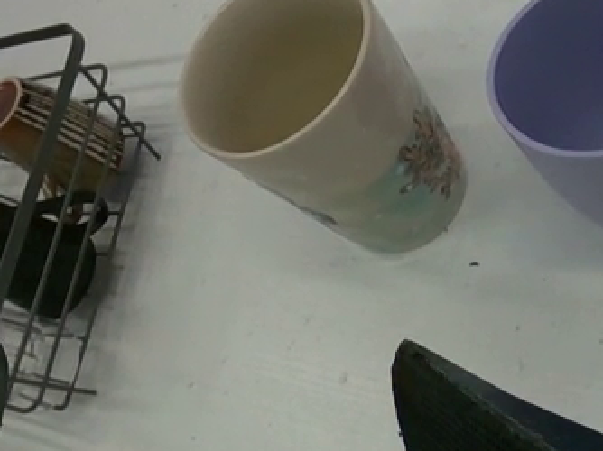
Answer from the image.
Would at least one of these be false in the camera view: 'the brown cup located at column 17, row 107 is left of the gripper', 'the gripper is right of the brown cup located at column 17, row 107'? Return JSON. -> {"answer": "no"}
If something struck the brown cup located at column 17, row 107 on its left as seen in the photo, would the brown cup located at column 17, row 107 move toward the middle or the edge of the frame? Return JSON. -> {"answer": "the middle"}
